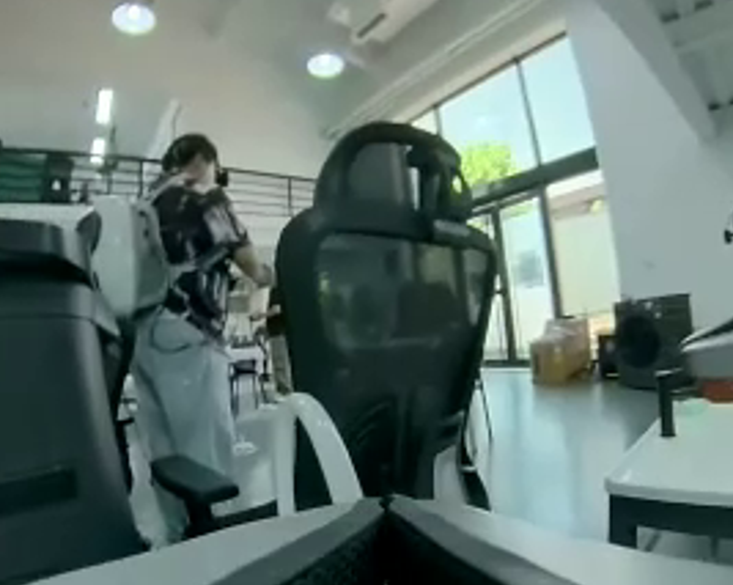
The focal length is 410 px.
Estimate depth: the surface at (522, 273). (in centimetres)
511.0 centimetres
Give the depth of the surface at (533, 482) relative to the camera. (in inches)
80.6 inches
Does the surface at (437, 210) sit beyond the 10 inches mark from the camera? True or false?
True
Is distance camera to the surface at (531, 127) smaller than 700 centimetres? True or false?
True
